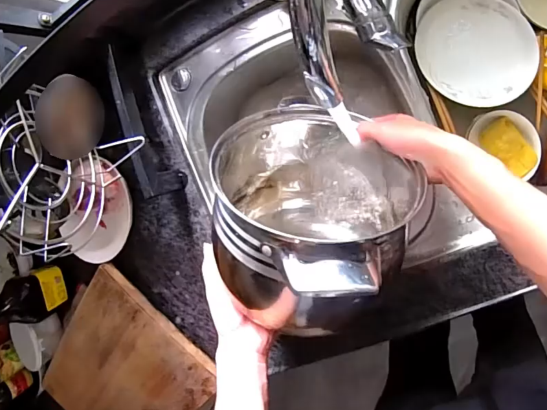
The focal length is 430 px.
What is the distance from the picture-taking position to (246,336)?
47.8cm

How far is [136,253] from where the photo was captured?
0.690 m

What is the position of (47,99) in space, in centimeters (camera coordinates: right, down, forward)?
(-36.6, -18.0, 59.9)

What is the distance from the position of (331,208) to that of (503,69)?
37.3cm

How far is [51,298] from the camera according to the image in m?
0.692

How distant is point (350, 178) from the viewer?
544 mm

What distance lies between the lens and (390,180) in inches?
19.94

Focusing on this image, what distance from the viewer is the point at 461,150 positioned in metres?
0.370

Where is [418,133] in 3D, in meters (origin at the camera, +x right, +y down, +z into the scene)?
(0.142, -0.075, 0.403)

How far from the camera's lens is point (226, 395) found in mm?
450

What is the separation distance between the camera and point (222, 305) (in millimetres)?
487

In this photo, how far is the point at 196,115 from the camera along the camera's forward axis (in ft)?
2.129

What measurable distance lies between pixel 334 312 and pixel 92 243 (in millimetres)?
443

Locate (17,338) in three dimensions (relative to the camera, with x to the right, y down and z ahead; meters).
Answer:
(-0.534, 0.237, 0.718)
